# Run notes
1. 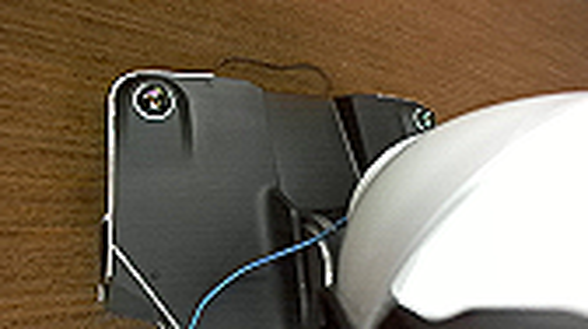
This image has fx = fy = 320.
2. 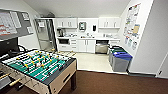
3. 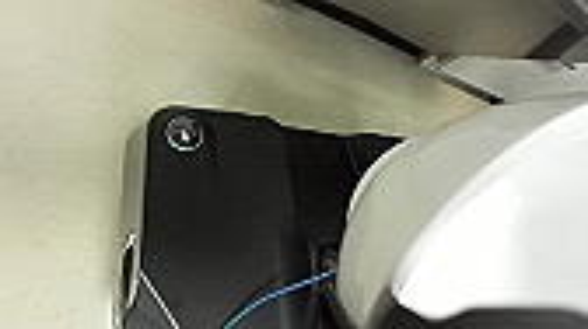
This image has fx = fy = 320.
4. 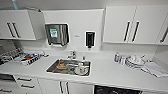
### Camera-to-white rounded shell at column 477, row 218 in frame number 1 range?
4.7 in

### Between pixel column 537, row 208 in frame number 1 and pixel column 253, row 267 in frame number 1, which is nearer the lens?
pixel column 537, row 208 in frame number 1

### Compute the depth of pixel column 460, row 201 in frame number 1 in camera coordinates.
4.7 in

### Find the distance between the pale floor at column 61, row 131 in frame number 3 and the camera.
26.3 in

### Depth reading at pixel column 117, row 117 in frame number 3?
28.3 in

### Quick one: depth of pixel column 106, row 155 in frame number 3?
27.1 in

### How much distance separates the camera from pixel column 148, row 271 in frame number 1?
15.2 in

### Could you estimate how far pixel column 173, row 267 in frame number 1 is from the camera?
15.6 in

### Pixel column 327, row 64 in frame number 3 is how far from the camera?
42.4 in

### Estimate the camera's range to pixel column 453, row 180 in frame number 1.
4.9 in

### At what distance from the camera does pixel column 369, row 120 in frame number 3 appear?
43.4 in

